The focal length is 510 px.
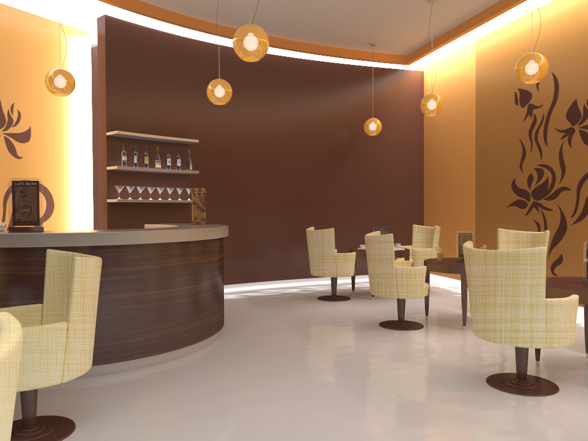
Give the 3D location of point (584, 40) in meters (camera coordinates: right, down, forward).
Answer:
(3.39, -2.10, 5.95)

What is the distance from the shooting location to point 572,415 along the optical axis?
3.10 m

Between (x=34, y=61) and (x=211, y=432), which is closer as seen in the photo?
(x=211, y=432)

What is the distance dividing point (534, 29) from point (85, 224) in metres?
6.66

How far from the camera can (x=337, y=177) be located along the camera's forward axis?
8.83 m

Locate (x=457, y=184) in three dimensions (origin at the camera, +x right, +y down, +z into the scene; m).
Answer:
(2.69, -0.60, 8.39)

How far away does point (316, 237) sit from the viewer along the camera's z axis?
693cm

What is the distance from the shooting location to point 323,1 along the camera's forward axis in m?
6.69

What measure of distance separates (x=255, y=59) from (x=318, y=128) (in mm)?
4453

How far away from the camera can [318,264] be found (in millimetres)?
6970

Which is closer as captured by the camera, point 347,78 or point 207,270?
point 207,270

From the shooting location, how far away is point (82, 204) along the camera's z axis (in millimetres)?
7175

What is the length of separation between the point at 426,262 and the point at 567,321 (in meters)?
2.35

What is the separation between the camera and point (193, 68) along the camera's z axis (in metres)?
7.54

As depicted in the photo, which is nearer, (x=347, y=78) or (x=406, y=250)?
(x=406, y=250)

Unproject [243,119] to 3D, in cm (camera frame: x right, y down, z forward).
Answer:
(-79, -159, 805)

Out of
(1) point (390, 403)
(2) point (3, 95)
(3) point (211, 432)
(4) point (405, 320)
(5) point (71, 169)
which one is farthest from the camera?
(5) point (71, 169)

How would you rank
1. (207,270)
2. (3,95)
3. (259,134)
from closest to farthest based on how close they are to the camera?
1. (207,270)
2. (3,95)
3. (259,134)

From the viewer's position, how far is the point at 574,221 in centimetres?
611

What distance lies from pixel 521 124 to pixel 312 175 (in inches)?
130

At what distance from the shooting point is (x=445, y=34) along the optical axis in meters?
7.89

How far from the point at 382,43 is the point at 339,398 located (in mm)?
6588

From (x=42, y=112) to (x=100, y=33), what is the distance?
129cm
